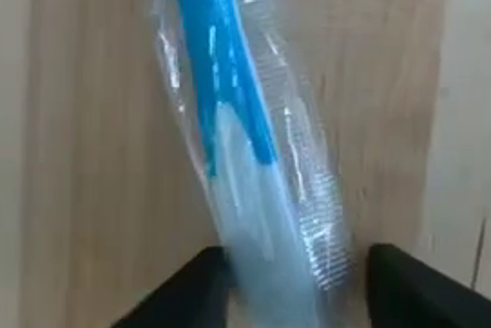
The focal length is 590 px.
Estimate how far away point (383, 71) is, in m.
0.09
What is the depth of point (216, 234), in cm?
9.7
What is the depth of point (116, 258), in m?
0.10
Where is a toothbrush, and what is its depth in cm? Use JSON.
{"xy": [252, 205], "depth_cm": 9.3}
